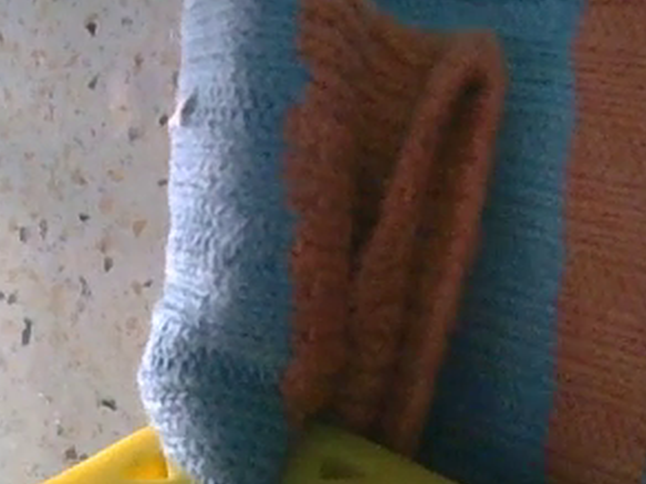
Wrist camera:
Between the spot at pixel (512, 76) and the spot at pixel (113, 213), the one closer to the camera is the spot at pixel (512, 76).
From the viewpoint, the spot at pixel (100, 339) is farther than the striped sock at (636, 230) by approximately 37 mm.
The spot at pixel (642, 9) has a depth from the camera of 89 mm.
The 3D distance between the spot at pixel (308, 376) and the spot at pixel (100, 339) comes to 52 mm.
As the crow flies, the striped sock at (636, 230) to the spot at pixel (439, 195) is 20 mm.
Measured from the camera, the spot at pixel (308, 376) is 84 mm away.
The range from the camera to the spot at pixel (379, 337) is 95 mm.
